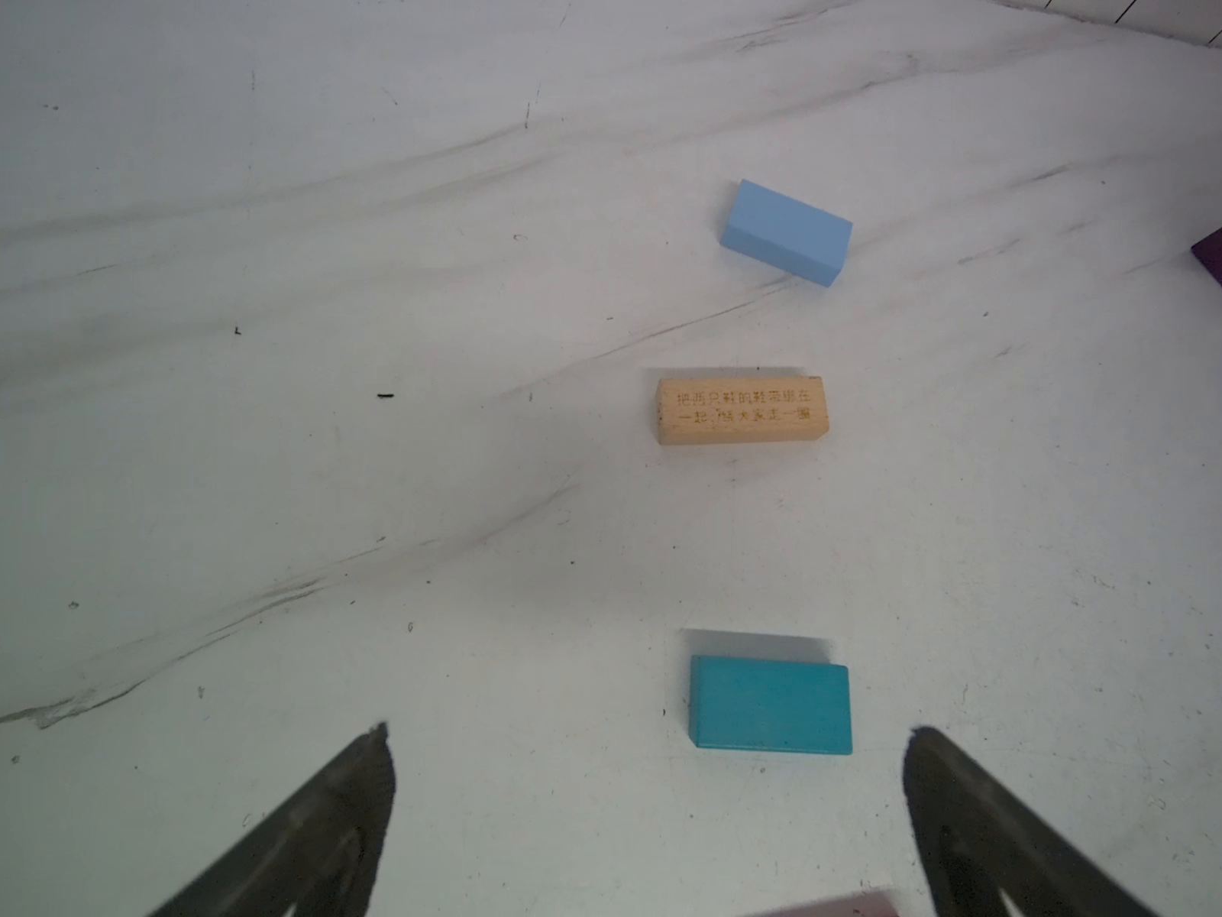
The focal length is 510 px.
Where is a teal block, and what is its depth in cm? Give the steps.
Location: (771, 705)
Endpoints: (690, 701), (850, 710)
Apparent size = √((850 - 690)² + (710 - 701)²) = 160 px
Physical size ≈ 6.2 cm
Depth = focal length · physical size / apparent size = 510 · 6.2 / 160 = 19.8 cm
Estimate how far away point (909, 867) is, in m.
0.195
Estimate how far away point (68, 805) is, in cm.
16.7
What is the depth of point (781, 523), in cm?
22.4
